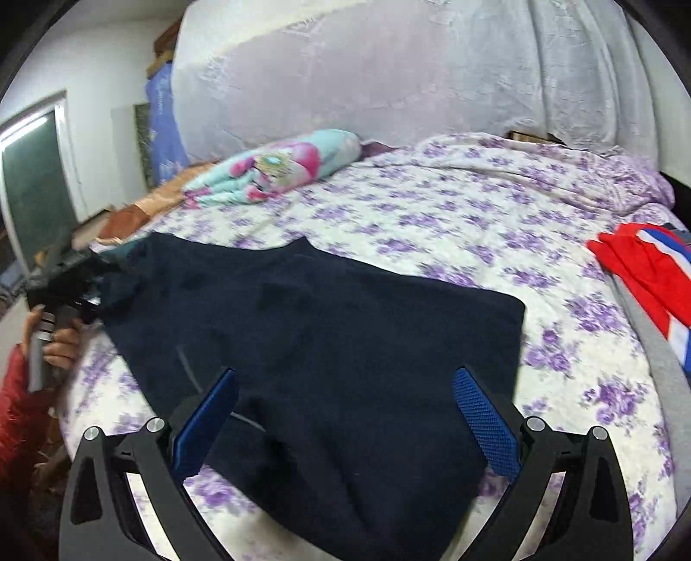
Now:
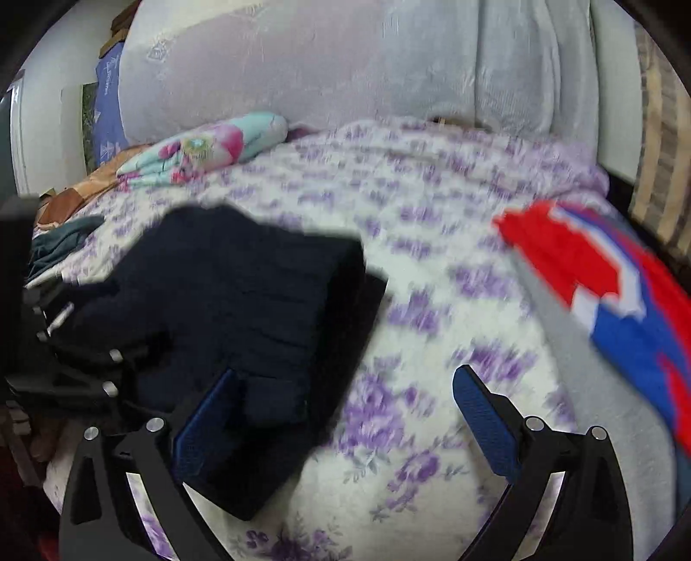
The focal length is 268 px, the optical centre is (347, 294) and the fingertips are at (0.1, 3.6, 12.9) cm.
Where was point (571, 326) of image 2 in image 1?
[669, 359]
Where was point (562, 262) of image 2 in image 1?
[656, 289]
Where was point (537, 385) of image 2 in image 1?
[647, 420]
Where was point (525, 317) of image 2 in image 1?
[635, 352]
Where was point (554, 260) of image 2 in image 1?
[649, 287]
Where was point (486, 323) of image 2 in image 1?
[606, 359]
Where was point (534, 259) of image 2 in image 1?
[632, 288]
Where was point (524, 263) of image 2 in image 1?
[626, 294]
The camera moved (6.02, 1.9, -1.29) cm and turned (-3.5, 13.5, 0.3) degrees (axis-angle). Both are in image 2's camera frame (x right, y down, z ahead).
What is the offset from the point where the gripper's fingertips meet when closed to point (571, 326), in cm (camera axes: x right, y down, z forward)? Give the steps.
Same point in image 1: (669, 359)
Lens distortion: too large to triangulate
Estimated depth ≈ 16.3 cm
Right of the camera ≈ 18.7 cm
Down from the camera ≈ 2.7 cm
From the fingertips = (right, down, depth) - fingertips = (18.7, 2.7, 16.3) - (0.1, 3.6, 12.9) = (18.6, -0.9, 3.4) cm
Between the fingers? no
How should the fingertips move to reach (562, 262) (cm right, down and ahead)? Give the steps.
Same point in image 1: (656, 289)
Lens distortion: too large to triangulate
Estimated depth ≈ 21.2 cm
Right of the camera ≈ 22.7 cm
Down from the camera ≈ -3.5 cm
From the fingertips = (right, down, depth) - fingertips = (22.7, -3.5, 21.2) - (0.1, 3.6, 12.9) = (22.6, -7.1, 8.3) cm
Between the fingers? no
